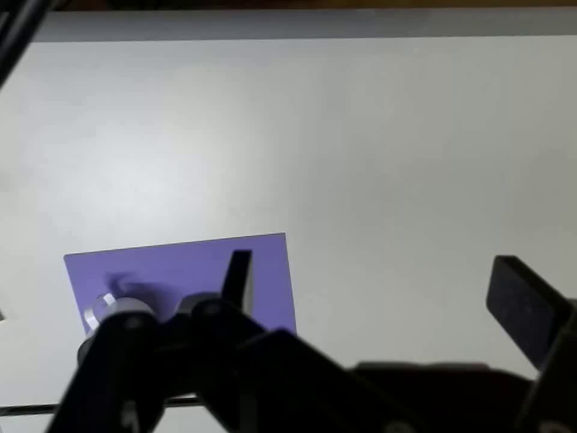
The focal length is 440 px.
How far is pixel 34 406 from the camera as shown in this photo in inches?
28.79

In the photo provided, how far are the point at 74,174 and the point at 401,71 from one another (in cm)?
46.0

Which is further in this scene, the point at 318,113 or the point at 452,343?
the point at 452,343

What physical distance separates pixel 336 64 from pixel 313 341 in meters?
0.432

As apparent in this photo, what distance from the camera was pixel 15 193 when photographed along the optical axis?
1.979 ft

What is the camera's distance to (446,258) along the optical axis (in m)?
0.686

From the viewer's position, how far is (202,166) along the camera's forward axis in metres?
0.607

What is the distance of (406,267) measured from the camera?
0.687m

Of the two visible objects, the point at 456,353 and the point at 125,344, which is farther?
the point at 456,353

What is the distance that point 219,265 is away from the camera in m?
0.661

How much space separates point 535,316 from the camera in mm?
130

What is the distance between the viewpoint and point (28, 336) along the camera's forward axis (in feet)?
2.236

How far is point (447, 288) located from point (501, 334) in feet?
0.459

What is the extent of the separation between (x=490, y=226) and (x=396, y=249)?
5.81 inches

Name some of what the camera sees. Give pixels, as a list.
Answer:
- mug (127,305)

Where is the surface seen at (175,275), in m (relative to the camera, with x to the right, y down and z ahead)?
(-0.170, 0.089, 0.661)

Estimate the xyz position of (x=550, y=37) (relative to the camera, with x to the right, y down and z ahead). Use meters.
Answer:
(0.346, -0.236, 0.581)

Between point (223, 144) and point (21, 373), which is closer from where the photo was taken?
point (223, 144)
